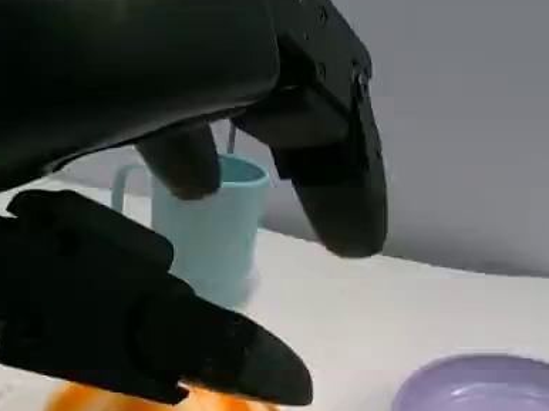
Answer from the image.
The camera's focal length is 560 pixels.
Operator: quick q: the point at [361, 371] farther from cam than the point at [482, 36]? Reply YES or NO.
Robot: NO.
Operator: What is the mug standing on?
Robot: A white surface
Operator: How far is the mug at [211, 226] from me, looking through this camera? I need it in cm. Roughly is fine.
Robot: 33 cm.
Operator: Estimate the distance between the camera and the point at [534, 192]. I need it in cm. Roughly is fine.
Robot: 48 cm.
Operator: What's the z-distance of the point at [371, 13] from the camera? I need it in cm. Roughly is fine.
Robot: 45 cm.
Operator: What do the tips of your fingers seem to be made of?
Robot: Dark plastic or rubber
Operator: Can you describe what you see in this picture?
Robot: Your black fingers are spread in front of a light blue mug on a white surface, with part of a shiny orange object below them and part of a light purple dish to the right.
